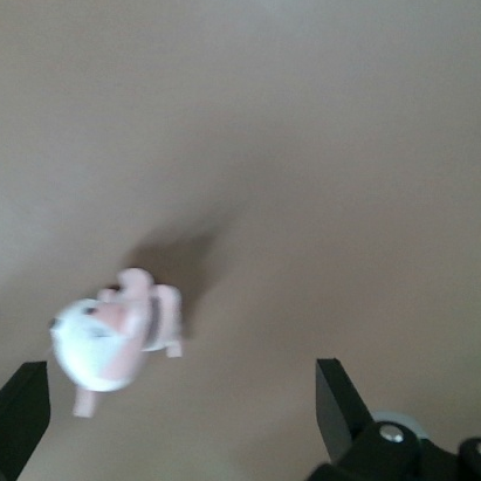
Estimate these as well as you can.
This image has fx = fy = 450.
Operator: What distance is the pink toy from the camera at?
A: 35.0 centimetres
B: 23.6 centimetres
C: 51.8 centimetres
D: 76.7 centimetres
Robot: C
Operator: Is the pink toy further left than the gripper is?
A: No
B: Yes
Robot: B
